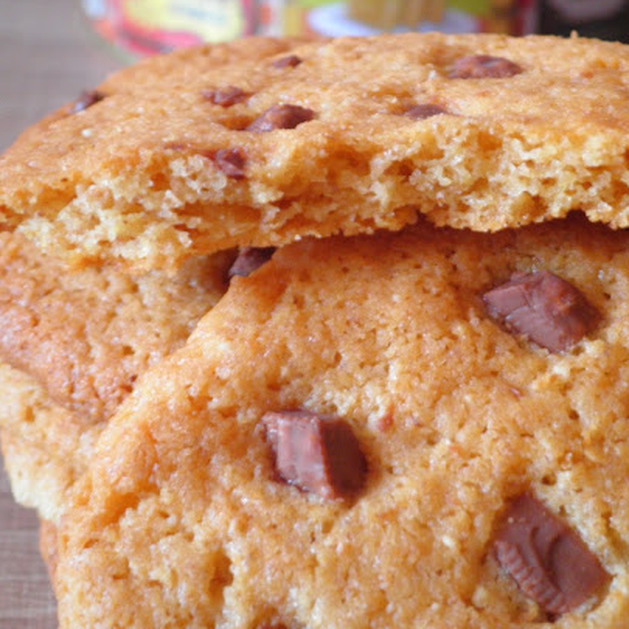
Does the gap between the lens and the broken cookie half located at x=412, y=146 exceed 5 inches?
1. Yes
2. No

1.

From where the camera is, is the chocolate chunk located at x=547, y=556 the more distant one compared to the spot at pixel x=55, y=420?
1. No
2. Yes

1.

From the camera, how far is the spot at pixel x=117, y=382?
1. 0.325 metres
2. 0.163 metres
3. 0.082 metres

2.

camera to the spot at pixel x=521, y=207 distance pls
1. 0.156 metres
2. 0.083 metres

1.

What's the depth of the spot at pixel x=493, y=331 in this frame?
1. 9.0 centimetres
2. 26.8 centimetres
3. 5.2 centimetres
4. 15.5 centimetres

4.

